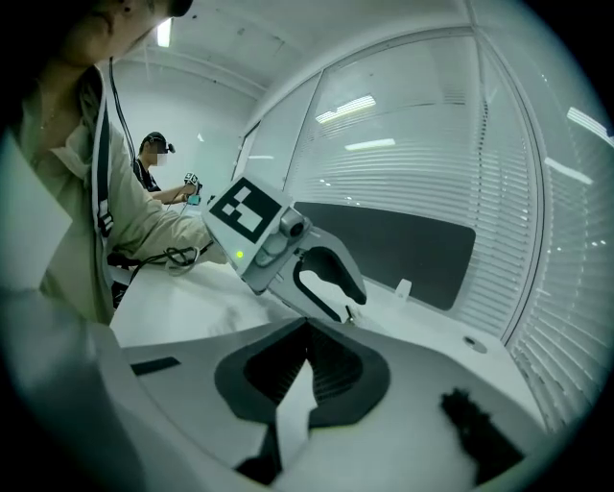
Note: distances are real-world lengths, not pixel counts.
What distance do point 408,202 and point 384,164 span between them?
20.2 centimetres

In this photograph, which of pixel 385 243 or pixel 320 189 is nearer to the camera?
pixel 385 243

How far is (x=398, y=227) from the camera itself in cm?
46.1

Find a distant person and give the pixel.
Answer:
(146,175)

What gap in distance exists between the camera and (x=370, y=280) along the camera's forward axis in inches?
20.33

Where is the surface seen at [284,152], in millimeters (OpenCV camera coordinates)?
(-206, -809, 1153)

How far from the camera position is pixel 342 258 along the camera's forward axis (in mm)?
176

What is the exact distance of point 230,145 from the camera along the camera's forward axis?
8.205ft

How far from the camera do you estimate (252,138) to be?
215.4 centimetres

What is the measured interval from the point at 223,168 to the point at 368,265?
129.06 inches

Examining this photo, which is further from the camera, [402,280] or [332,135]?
[332,135]

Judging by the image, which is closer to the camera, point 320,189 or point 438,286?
point 438,286

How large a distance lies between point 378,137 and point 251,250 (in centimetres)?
75.5

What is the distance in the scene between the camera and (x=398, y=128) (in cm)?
47.8

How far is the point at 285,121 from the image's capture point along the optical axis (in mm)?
1249

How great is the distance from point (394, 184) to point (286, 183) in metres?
0.78

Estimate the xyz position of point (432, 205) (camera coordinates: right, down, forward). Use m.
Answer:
(0.430, -0.133, 0.402)

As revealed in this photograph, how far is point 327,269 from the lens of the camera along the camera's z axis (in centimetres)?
19.8
